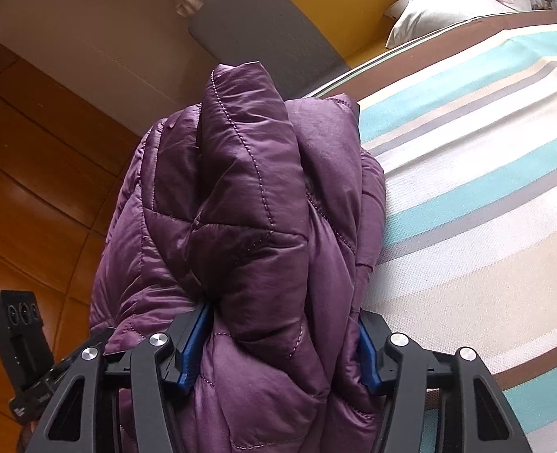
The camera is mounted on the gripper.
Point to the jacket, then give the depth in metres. x=247, y=212, 0.081 meters
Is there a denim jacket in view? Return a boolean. False
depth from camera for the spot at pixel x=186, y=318 Roughly 0.088 meters
